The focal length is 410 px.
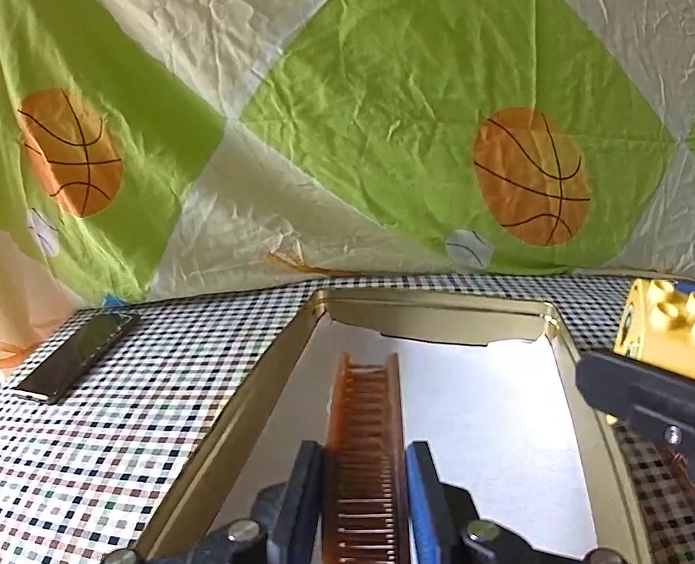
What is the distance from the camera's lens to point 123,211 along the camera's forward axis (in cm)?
40.1

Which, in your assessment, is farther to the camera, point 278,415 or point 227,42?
point 227,42

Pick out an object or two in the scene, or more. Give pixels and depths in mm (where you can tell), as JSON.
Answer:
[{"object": "gold tin tray", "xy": [568, 356]}, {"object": "dark phone", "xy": [76, 356], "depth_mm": 341}, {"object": "brown folding comb", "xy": [365, 482], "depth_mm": 106}, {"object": "checkered tablecloth", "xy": [42, 469], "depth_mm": 206}]

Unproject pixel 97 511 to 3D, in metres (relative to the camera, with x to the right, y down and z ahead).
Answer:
(-0.152, 0.128, 0.179)

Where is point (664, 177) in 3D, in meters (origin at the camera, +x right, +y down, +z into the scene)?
(0.414, -0.161, 0.410)

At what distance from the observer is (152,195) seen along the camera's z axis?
1.331 feet

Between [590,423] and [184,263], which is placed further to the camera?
[184,263]

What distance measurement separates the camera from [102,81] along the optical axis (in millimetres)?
347

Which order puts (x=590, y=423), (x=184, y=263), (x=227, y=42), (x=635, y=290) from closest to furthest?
(x=635, y=290) < (x=590, y=423) < (x=227, y=42) < (x=184, y=263)

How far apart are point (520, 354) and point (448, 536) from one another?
0.264m

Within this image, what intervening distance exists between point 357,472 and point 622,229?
0.496 meters

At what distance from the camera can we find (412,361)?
308 mm

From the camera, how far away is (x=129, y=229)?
0.406m

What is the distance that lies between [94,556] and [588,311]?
19.04 inches

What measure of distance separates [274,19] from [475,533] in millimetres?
425

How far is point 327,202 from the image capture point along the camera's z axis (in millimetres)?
435

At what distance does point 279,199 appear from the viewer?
43.2cm

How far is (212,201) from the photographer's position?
1.382ft
